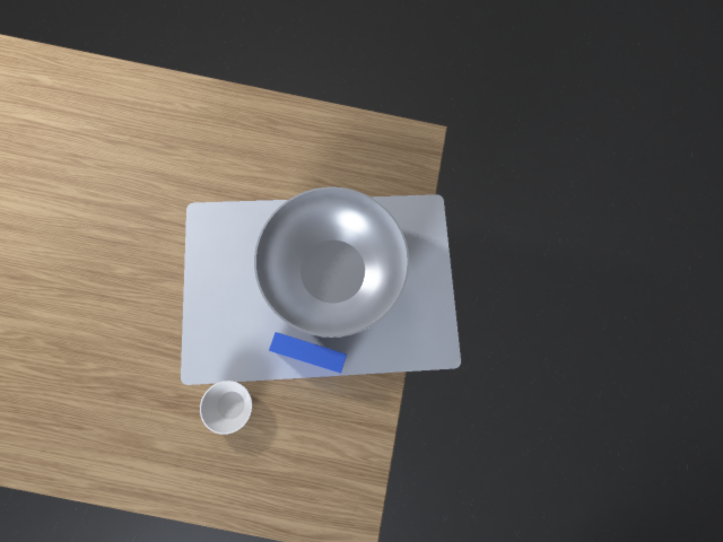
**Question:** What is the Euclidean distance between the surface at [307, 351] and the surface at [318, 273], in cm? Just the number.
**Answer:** 14.9

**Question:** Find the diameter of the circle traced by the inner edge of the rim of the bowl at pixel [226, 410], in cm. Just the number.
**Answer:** 7.6

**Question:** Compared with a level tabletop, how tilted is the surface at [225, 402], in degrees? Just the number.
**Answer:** 1

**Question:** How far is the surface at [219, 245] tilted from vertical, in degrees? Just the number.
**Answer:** 90

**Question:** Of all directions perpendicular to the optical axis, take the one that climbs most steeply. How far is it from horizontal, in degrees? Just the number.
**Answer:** 13

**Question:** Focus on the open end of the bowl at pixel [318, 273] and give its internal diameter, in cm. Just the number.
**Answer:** 23.8

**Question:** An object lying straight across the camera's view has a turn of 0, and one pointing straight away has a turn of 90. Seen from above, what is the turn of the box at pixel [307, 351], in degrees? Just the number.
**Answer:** 17

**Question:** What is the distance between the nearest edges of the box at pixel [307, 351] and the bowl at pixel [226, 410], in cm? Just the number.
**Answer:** 6.9

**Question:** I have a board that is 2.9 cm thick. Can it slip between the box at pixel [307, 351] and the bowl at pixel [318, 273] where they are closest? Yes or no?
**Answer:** No.

